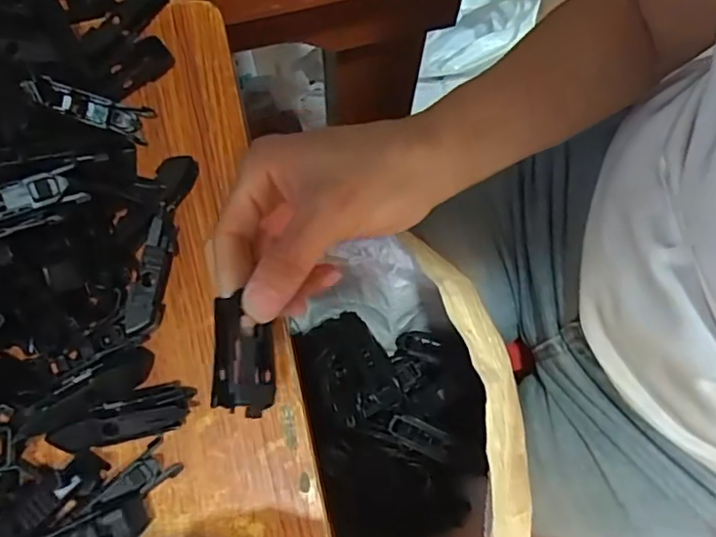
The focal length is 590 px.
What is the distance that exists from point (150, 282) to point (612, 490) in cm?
31.6

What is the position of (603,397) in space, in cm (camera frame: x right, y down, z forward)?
(15.8, 8.4, 39.0)

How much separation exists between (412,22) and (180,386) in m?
0.33

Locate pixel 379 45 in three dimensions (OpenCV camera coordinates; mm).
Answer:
(18, -188, 495)

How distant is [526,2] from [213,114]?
29.38 inches

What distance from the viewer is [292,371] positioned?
0.984ft

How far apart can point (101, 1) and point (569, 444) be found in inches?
16.56

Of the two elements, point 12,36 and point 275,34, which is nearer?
point 12,36

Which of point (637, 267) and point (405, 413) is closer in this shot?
point (637, 267)

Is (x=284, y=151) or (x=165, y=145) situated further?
(x=165, y=145)

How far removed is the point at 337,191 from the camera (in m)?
0.23

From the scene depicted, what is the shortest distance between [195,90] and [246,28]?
87 mm

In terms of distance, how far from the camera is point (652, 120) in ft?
1.17

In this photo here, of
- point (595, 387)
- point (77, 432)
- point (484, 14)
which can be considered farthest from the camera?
point (484, 14)

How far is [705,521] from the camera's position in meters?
0.36

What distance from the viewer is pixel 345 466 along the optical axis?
39.0cm

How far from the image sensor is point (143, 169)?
0.33 metres

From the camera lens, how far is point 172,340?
0.30m

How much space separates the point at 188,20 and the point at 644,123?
282 millimetres

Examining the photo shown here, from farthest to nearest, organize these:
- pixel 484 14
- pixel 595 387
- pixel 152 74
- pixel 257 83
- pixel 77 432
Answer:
pixel 484 14, pixel 257 83, pixel 595 387, pixel 152 74, pixel 77 432

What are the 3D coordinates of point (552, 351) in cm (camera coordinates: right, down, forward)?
(13.2, 5.7, 40.8)

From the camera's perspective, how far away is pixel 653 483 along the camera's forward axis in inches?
14.78

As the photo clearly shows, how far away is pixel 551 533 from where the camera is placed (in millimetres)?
390
